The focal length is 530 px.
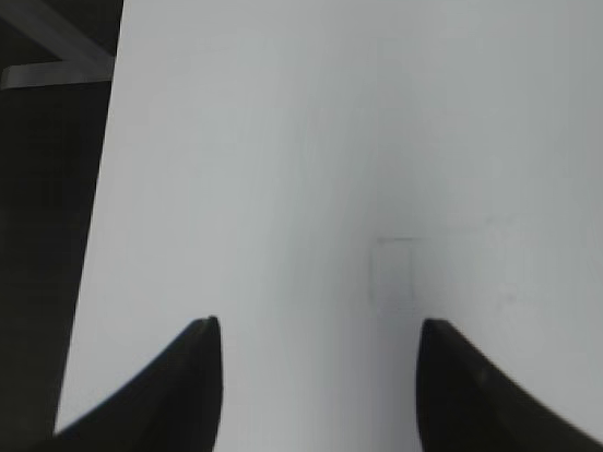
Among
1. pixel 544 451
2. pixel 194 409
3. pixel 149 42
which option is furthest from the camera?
pixel 149 42

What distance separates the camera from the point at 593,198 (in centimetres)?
28.1

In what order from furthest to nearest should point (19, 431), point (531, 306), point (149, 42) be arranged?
point (19, 431), point (149, 42), point (531, 306)

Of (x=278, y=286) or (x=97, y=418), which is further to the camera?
(x=278, y=286)

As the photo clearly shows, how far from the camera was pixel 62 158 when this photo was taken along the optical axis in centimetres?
131.6

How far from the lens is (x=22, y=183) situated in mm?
1337

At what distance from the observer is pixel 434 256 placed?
0.300 metres

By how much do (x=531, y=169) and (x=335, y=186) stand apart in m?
0.110

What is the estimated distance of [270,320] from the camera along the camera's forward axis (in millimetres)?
322

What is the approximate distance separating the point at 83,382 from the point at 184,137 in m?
0.170

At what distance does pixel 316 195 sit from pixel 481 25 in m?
0.138

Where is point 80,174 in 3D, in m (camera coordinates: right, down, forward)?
(-0.526, -0.124, 1.291)

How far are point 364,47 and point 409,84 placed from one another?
1.51 inches

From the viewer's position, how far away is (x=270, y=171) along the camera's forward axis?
0.337 metres

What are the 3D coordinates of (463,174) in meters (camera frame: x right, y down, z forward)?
(0.092, -0.029, 0.302)

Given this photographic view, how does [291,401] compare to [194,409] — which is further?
[291,401]

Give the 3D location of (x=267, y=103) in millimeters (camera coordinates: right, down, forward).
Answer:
(-22, -80, 345)

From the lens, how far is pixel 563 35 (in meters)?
0.296

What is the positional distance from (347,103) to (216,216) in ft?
0.359

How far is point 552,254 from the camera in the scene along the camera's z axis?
283mm

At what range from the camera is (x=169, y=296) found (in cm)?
34.3

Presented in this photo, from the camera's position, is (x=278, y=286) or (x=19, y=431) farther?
(x=19, y=431)

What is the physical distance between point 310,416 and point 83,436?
0.811 feet
